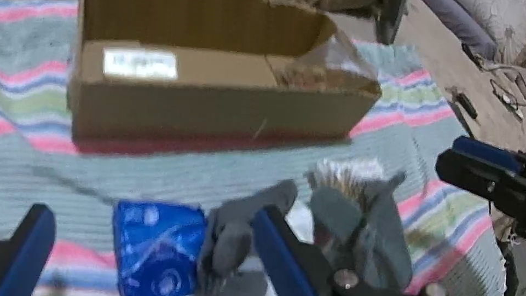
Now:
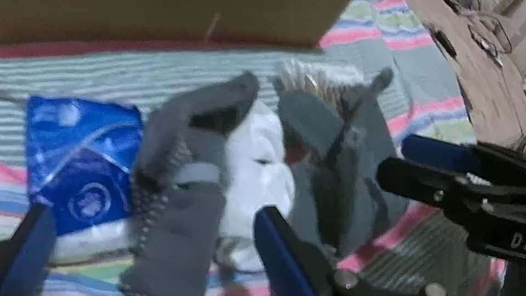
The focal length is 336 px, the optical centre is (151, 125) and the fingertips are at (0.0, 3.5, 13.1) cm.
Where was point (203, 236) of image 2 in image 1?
out of view
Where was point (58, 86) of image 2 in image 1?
[133, 184]
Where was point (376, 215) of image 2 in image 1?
[385, 285]
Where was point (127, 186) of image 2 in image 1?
[194, 270]
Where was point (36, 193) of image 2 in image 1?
[127, 276]
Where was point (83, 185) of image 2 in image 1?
[162, 270]
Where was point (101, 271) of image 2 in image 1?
out of view
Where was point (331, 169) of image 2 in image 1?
[350, 253]
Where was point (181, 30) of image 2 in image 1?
[233, 130]
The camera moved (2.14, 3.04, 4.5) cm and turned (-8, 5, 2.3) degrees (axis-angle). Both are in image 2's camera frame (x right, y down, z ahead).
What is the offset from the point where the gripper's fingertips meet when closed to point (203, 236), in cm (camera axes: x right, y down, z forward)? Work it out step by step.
Same point in image 1: out of view, so can't triangulate
Depth: about 12.5 cm
Right of the camera: about 2.0 cm
Down from the camera: about 4.3 cm
Offset = (right, down, depth) - fingertips = (2.0, 4.3, 12.5) - (0.0, 3.5, 13.1) = (2.0, 0.8, -0.6) cm
Between the fingers? maybe
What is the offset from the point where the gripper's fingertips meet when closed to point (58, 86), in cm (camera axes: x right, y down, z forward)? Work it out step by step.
Same point in image 1: (133, 184)
Lens distortion: small
With the camera's turn undone = (133, 184) rotated by (8, -5, -2.3) degrees = (105, 138)
Parallax in y = 138 - 86 = 52 px
Pixels from centre = 138 - 125 = 13 px
Depth = (focal length * move down - pixels from centre * move ahead) / parallax = (336 * 3.04 - 13 * 4.5) / 52 = (1021.44 - 58.5) / 52 = 962.94 / 52 = 18.5 cm
Right of the camera: about -5.3 cm
Down from the camera: about -2.2 cm
Offset = (right, down, depth) - fingertips = (-5.3, -2.2, 18.5) - (0.0, 3.5, 13.1) = (-5.3, -5.7, 5.4) cm
Between the fingers? no
